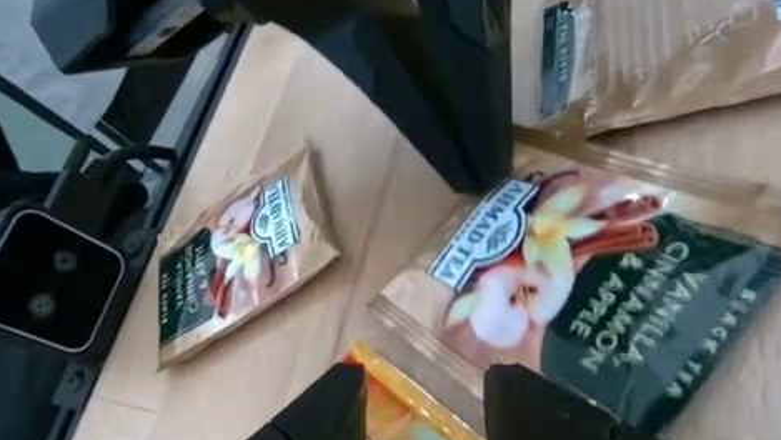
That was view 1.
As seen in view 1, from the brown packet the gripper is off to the left.
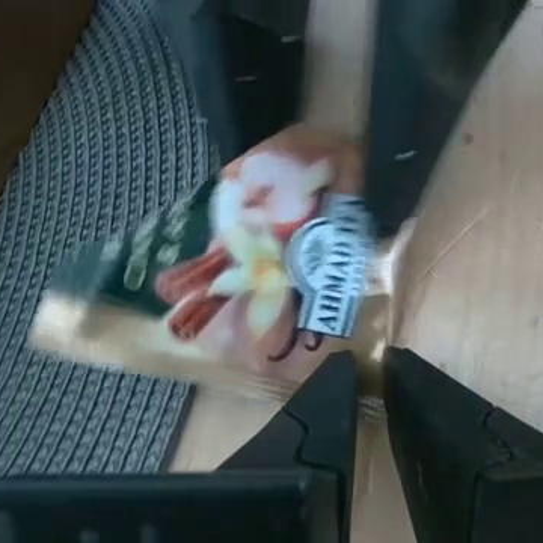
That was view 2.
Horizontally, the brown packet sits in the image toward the left.
